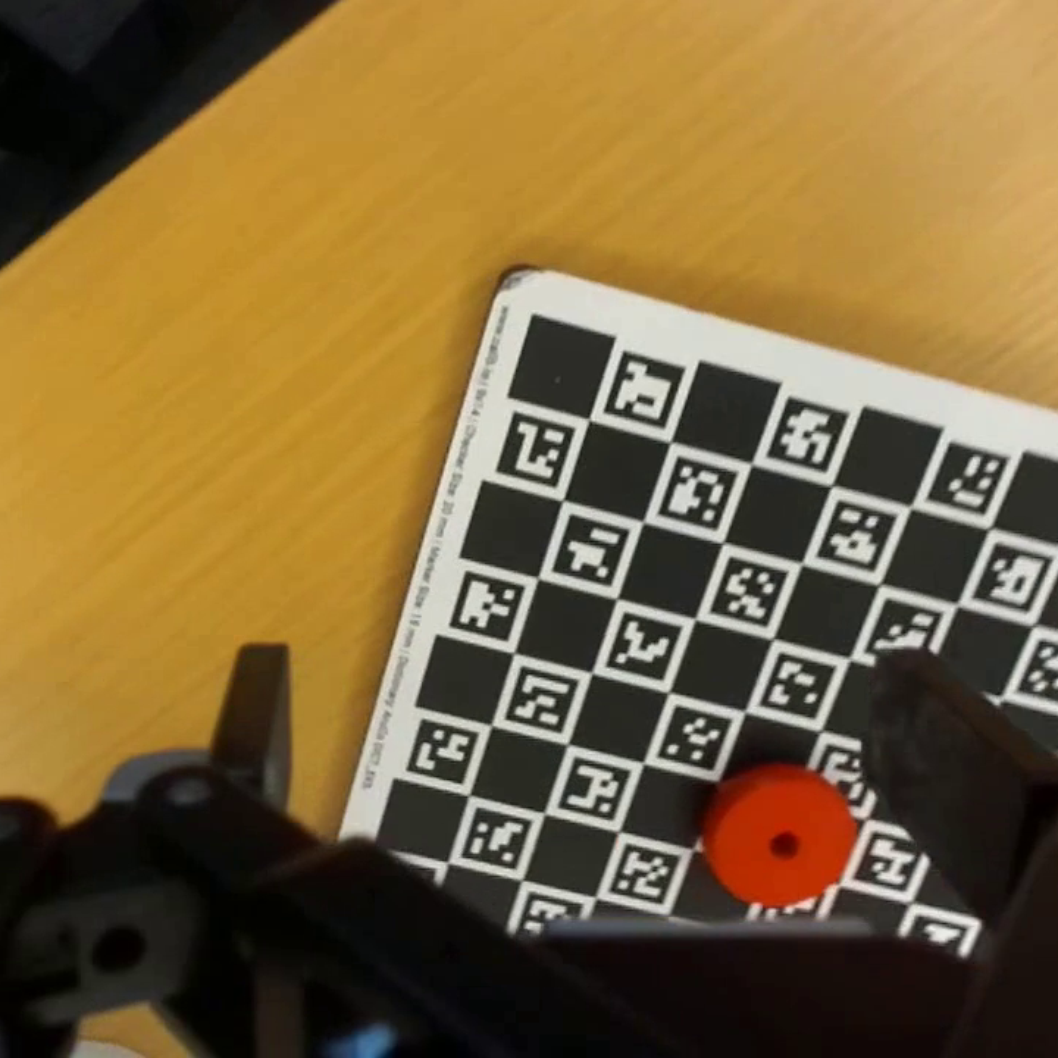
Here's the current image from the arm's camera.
Question: To group a napkin with the checkered board at pixel (x=744, y=509), which side of the photo, right or left, should it be placed on?
Answer: right

Question: Because of the orange-red disc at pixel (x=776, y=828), which side of the frame is the risky lane, right or left?
Answer: right

